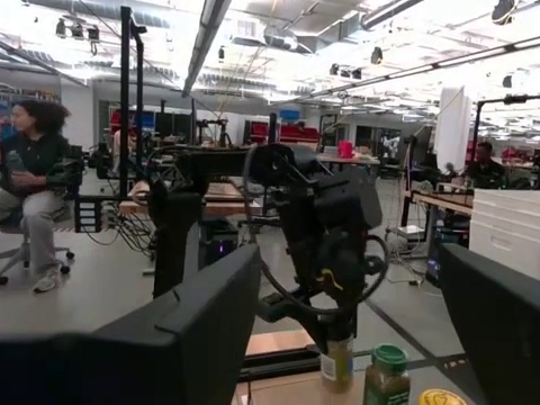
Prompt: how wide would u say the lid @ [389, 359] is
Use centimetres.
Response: About 4.2 cm.

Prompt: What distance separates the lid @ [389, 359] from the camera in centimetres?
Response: About 44.1 cm.

